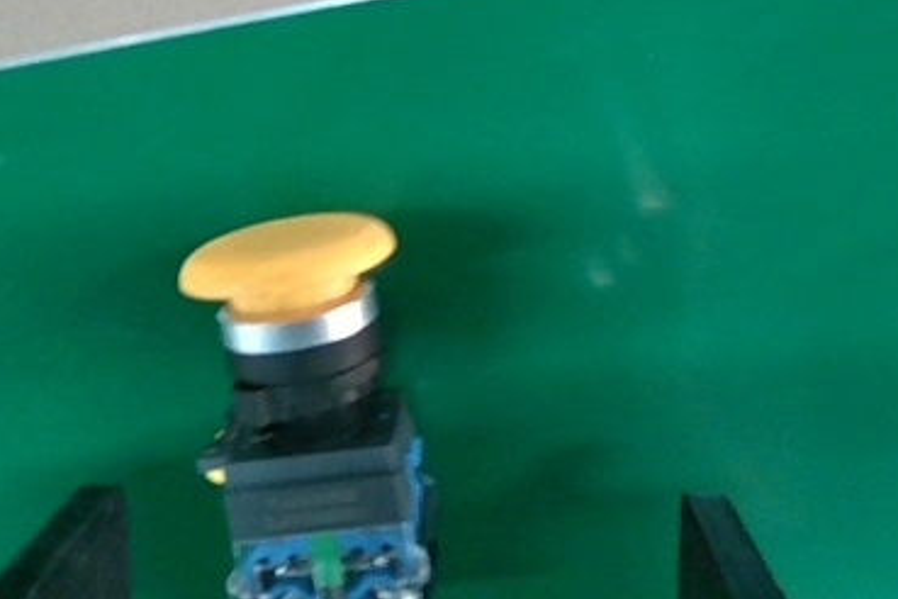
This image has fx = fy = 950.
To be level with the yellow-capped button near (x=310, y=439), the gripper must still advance 0.006m.
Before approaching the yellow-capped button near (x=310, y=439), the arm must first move 0.018m left and 0.012m up.
